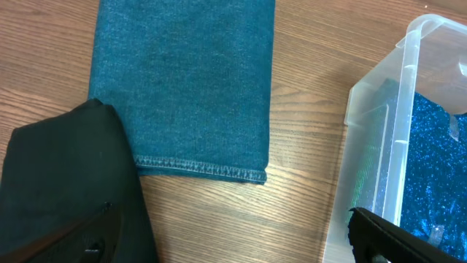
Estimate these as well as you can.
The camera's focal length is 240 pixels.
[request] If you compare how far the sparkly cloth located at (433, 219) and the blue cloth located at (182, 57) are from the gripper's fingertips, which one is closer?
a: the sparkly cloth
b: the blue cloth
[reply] b
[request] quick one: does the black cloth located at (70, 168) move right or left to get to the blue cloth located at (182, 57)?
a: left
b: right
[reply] b
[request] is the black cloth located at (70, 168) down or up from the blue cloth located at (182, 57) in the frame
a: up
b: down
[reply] b
